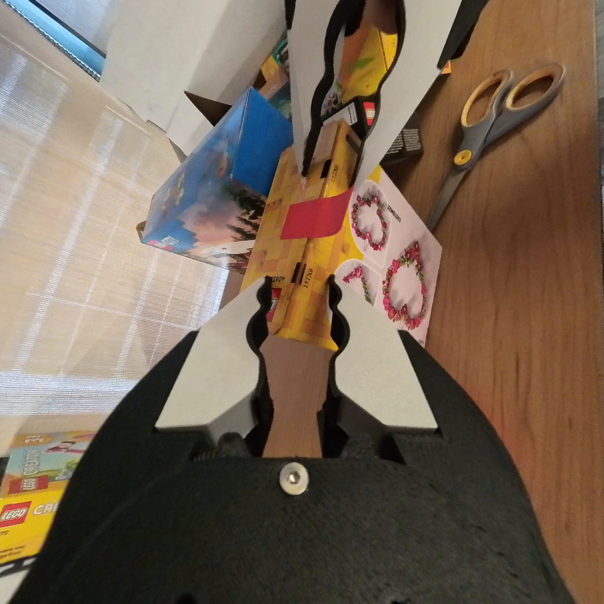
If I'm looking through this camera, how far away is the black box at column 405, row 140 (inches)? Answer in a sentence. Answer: In camera coordinates, the black box at column 405, row 140 has a depth of 11.6 inches.
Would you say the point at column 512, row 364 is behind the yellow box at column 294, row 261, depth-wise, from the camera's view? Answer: Yep
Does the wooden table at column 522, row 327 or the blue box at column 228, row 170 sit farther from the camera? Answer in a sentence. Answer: As for the wooden table at column 522, row 327 and the blue box at column 228, row 170, the farther away is the wooden table.
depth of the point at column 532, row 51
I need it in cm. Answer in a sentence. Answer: The z-distance from the camera to the point at column 532, row 51 is 27.3 centimeters.
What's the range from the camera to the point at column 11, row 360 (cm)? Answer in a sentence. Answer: The distance between the lens and the point at column 11, row 360 is 38.5 centimeters.
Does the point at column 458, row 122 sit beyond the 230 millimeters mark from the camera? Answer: Yep
